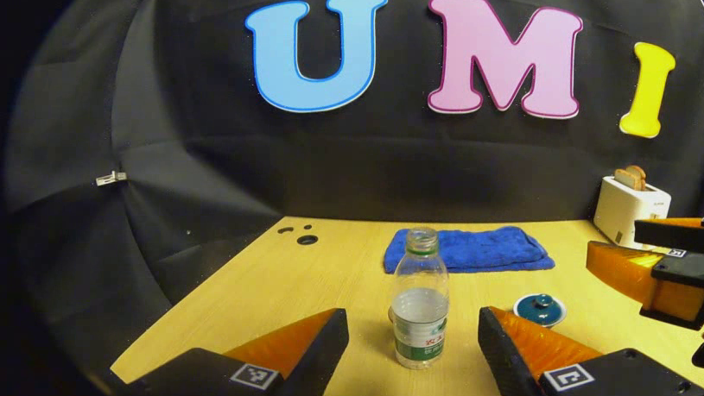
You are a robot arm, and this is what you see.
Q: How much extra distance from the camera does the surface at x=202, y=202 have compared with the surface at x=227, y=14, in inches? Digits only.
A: 8.9
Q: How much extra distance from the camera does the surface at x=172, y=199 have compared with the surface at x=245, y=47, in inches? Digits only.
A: 5.4
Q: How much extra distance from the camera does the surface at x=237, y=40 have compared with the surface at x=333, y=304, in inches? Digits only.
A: 4.5
